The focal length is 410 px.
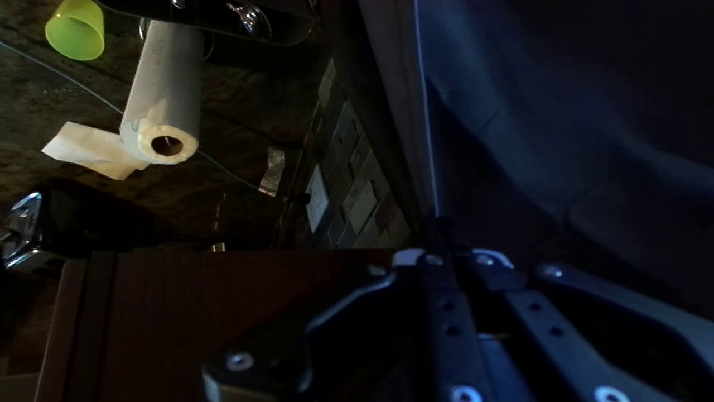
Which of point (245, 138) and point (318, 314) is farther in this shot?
point (245, 138)

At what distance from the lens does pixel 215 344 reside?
39.5 cm

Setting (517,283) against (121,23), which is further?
(121,23)

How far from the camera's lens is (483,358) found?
0.268 feet

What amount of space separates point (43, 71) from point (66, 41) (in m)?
0.138

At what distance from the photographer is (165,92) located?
0.603 metres

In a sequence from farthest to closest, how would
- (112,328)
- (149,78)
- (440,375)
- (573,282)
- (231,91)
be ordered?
1. (231,91)
2. (149,78)
3. (112,328)
4. (573,282)
5. (440,375)

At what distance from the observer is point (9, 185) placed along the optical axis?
95.4cm

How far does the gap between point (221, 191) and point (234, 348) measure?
44.13 inches

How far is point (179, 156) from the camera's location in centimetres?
61.3

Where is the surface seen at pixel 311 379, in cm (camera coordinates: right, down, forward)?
(-1.1, 3.9, 9.1)

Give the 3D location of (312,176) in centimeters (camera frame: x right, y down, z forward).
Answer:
(-11.3, -6.2, 96.2)

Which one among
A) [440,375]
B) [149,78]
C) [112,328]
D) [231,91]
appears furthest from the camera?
[231,91]

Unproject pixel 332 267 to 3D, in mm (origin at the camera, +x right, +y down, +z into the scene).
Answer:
(-33, 78, 489)

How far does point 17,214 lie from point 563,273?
1222 mm

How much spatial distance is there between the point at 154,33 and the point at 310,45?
0.957ft

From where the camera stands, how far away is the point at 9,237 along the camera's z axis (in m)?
0.952

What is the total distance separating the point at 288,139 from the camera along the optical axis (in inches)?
40.68

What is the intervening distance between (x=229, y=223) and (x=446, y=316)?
49.64 inches

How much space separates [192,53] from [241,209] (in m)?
0.610

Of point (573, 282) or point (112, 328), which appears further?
point (112, 328)

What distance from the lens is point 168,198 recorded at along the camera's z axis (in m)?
1.122

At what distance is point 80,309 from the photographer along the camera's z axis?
37.8 centimetres
